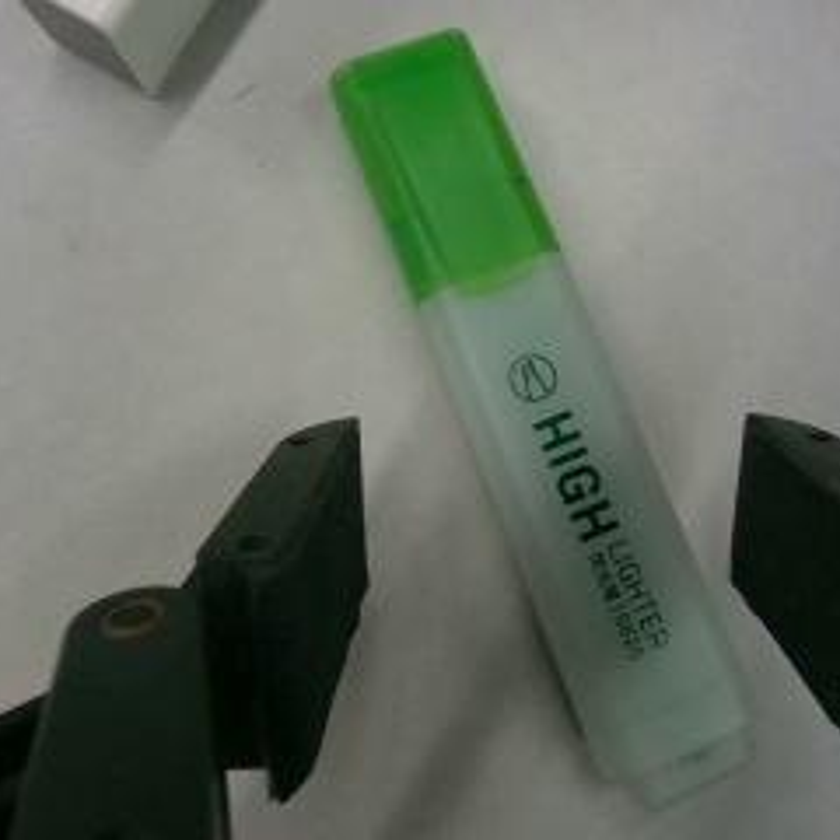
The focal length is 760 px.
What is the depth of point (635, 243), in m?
0.13
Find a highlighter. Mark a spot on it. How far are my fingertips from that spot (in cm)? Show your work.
Where the fingertips would meet: at (554, 470), depth ≈ 11.4 cm
Highlighter: at (610, 575), depth ≈ 10.8 cm
Ahead = object depth − fingertip depth = 10.8 − 11.4 = -0.6 cm
Right of the fingertips ≈ 0.8 cm
Down from the fingertips ≈ 1.5 cm
Straight-line distance = √(ahead² + right² + down²) = √((-0.6)² + 0.8² + 1.5²) = 1.8 cm
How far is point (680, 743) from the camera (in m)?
0.11
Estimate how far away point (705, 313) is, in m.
0.13
